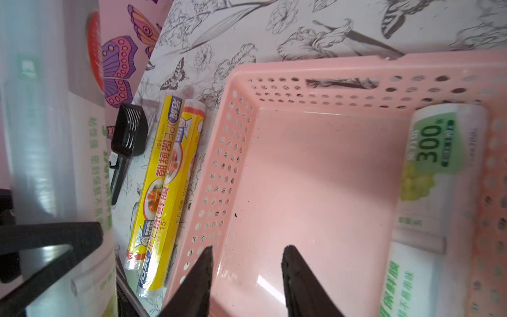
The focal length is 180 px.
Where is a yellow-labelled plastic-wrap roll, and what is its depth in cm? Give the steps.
Location: (166, 222)
Endpoints: (160, 196), (183, 202)
Size in pixels = √((183 - 160)² + (202 - 196)²) = 24 px
Real size ≈ 3.8 cm
Depth = focal length × real size / size in pixels = 180 × 3.8 / 24 = 28.5 cm
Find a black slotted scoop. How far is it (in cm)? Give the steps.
Location: (131, 127)
Endpoints: (114, 204), (137, 105)
Size in pixels = √((137 - 114)² + (204 - 105)²) = 102 px
Real size ≈ 21.8 cm
Depth = focal length × real size / size in pixels = 180 × 21.8 / 102 = 38.5 cm
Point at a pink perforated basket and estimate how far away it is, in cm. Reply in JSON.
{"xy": [301, 171], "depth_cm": 24.0}
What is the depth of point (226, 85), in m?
0.222
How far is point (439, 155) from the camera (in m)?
0.147
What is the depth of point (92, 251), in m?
0.100
